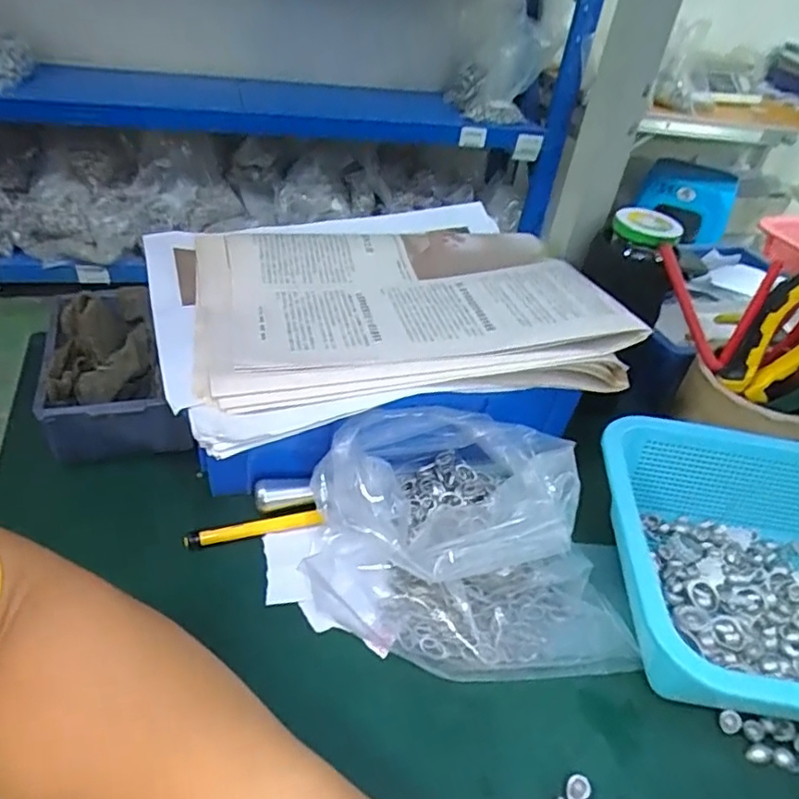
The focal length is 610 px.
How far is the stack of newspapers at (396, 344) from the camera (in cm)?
44.2
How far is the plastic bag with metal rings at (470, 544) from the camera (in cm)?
37.0
